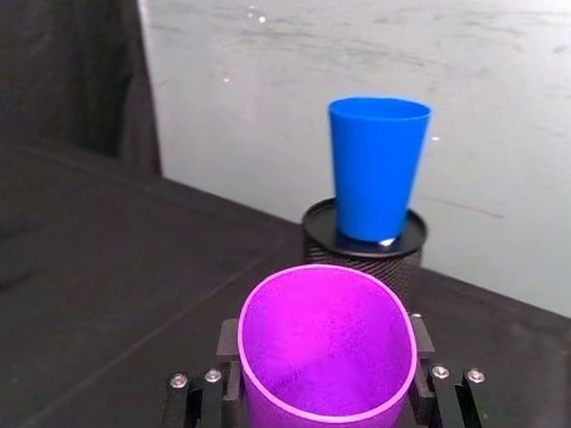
Estimate depth: the blue cup at [377, 132]. Use centimetres. -> 28.2 centimeters.
Before I do anything, I need to know how wide the blue cup at [377, 132] is. Use centimetres. -> 5.0 centimeters.
At what distance from the camera does the purple cup at [327, 340] appear? Use centimetres. -> 17.1 centimeters.
